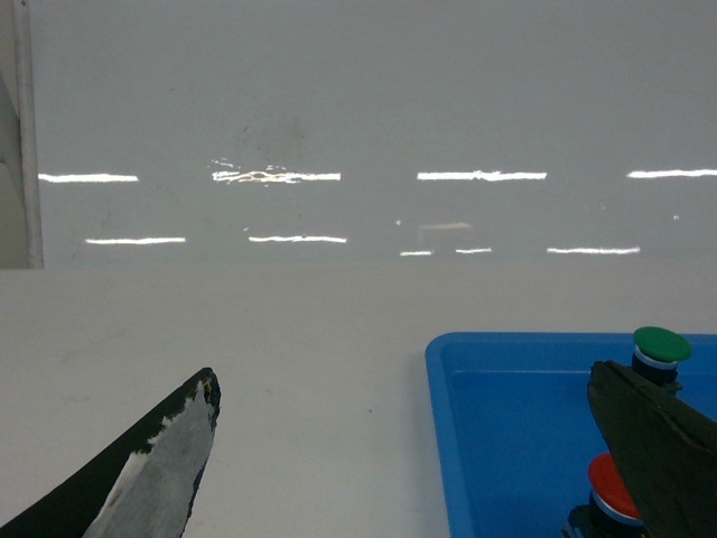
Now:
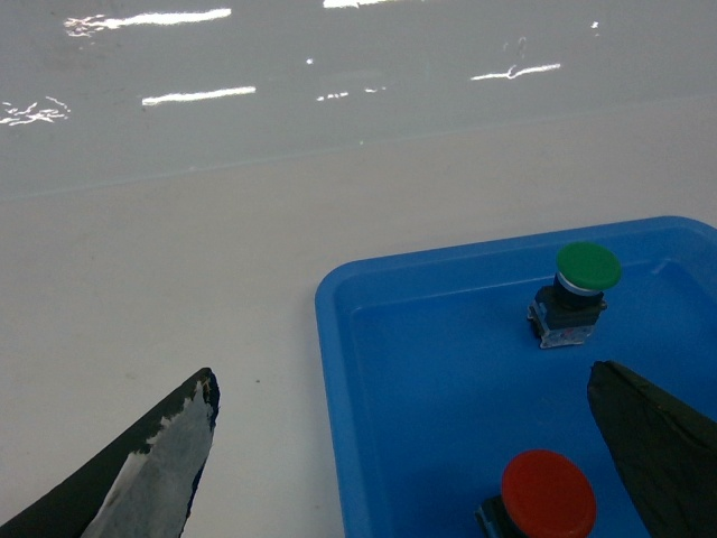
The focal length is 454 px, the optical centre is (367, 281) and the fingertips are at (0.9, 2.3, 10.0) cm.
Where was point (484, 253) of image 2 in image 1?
[569, 340]
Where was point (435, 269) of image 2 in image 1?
[526, 347]
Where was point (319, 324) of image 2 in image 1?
[429, 373]
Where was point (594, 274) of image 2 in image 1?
[667, 348]
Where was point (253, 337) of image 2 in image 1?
[368, 381]
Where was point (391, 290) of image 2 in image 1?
[487, 361]
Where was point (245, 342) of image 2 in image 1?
[361, 383]
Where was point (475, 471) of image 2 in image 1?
[559, 504]
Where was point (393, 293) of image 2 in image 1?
[489, 363]
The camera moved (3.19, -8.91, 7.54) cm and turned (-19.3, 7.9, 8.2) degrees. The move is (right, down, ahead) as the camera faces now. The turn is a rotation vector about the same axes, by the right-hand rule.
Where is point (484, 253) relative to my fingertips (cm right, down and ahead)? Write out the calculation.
In image 1: (569, 340)
Lens distortion: small
Corrected for the turn = (569, 340) rotated by (19.3, -7.9, -8.2) degrees = (497, 162)
Parallax in y = 162 - 253 = -91 px
Pixels from centre = 162 - 281 = -119 px
Depth = (focal length * move down - pixels from centre * move ahead) / parallax = (454 * (-8.91) - (-119) * 7.54) / (-91) = (-4045.14 - (-897.26)) / (-91) = -3147.88 / (-91) = 34.6 cm
Right of the camera = (x - centre x) * depth / focal length = (484 - 367) * 34.6 / 454 = 8.9 cm
Down from the camera = (y - centre y) * depth / focal length = (253 - 281) * 34.6 / 454 = -2.1 cm
Offset = (right, down, depth) - fingertips = (8.9, -2.1, 34.6) - (0.9, 2.3, 10.0) = (8.0, -4.4, 24.6) cm
Is that point where the fingertips would close? no
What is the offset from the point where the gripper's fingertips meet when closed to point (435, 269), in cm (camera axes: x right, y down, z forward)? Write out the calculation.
In image 1: (526, 347)
Lens distortion: small
Corrected for the turn = (526, 347) rotated by (19.3, -7.9, -8.2) degrees = (457, 175)
Parallax in y = 175 - 269 = -94 px
Pixels from centre = 175 - 281 = -106 px
Depth = (focal length * move down - pixels from centre * move ahead) / parallax = (454 * (-8.91) - (-106) * 7.54) / (-94) = (-4045.14 - (-799.24)) / (-94) = -3245.9 / (-94) = 34.5 cm
Right of the camera = (x - centre x) * depth / focal length = (435 - 367) * 34.5 / 454 = 5.2 cm
Down from the camera = (y - centre y) * depth / focal length = (269 - 281) * 34.5 / 454 = -0.9 cm
Offset = (right, down, depth) - fingertips = (5.2, -0.9, 34.5) - (0.9, 2.3, 10.0) = (4.3, -3.2, 24.5) cm
Is that point where the fingertips would close? no
